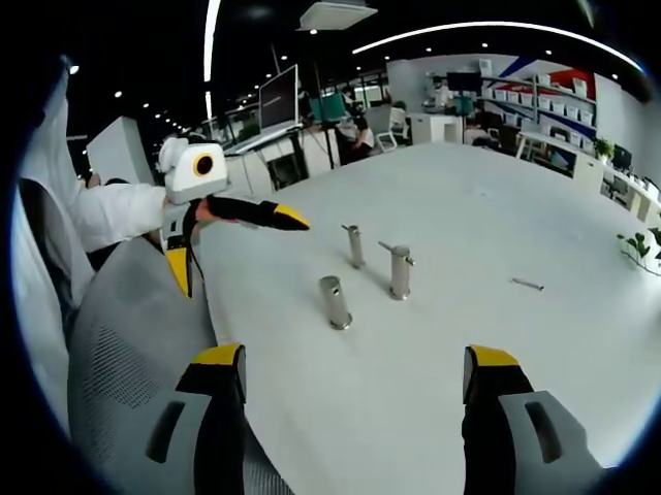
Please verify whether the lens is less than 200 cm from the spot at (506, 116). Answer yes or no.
No.
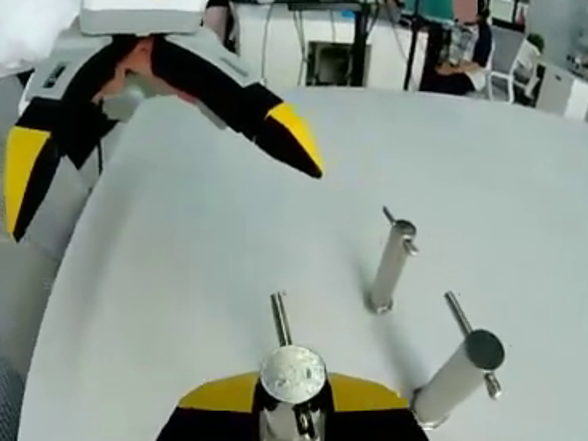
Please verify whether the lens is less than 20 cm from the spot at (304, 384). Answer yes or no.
Yes.
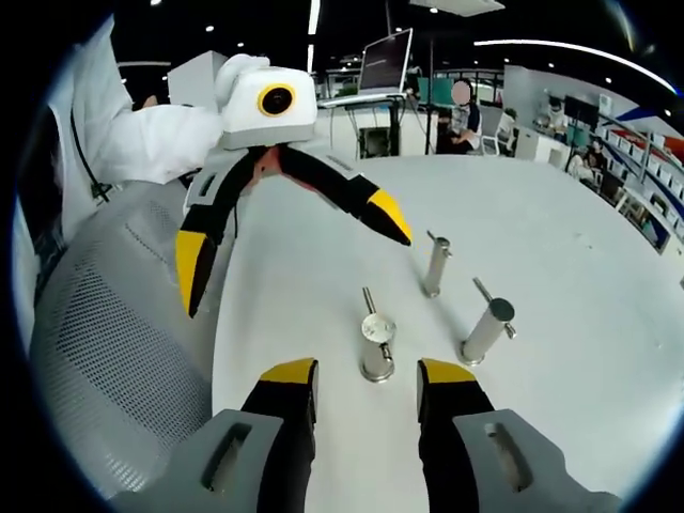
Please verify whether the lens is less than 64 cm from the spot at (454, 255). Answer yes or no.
Yes.
